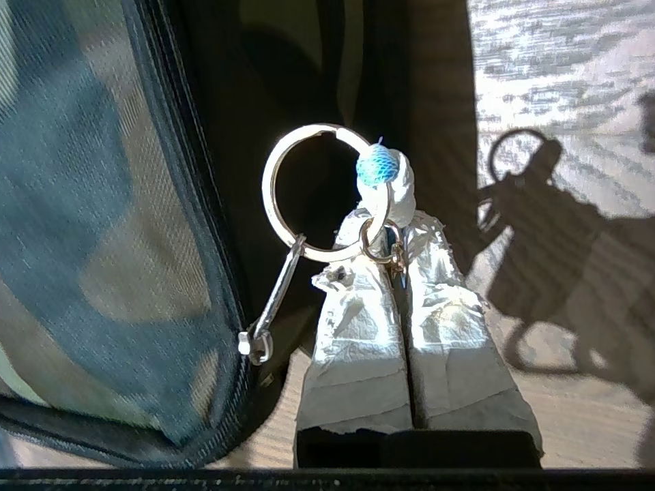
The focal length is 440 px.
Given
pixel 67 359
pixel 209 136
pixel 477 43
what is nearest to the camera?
pixel 209 136

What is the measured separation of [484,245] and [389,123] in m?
0.079

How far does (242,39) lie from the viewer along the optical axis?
0.108 metres

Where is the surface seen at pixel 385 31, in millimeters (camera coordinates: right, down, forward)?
(29, -105, 215)

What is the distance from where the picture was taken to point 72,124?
0.355 ft

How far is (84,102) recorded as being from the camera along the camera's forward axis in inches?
4.13

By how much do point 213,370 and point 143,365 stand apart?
25mm

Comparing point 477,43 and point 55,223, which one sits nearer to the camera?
point 55,223

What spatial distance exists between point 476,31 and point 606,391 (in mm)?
183

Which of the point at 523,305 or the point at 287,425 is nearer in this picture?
the point at 523,305

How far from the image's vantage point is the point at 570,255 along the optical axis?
0.202 meters

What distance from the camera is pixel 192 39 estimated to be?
9.4 centimetres

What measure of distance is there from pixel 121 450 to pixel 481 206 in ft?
0.603

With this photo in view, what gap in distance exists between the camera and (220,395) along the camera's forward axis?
129mm

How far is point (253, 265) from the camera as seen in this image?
0.114 metres

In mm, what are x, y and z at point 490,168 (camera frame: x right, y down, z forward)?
(79, -38, 210)

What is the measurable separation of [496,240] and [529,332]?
0.167 feet

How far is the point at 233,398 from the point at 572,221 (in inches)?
6.54

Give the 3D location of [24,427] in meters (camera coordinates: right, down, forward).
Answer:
(-0.119, 0.072, 0.180)

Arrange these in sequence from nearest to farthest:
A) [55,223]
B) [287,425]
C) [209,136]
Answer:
[209,136], [55,223], [287,425]

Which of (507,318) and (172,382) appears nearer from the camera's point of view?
(172,382)

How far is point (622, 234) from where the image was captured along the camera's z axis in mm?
188

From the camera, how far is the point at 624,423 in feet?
0.676
